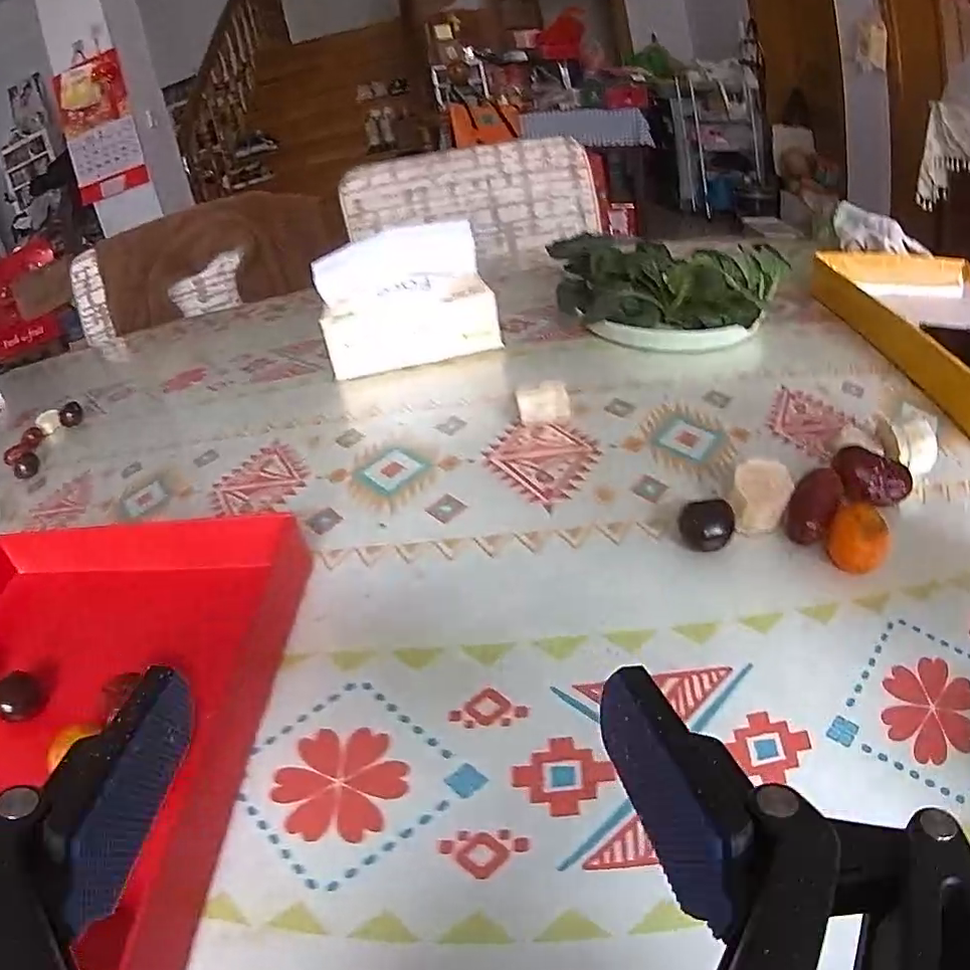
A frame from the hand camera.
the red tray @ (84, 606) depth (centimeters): 33.5
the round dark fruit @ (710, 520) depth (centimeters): 26.3
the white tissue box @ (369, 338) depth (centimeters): 47.6
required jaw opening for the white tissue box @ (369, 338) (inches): 2.3
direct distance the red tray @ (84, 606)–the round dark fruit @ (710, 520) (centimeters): 34.5
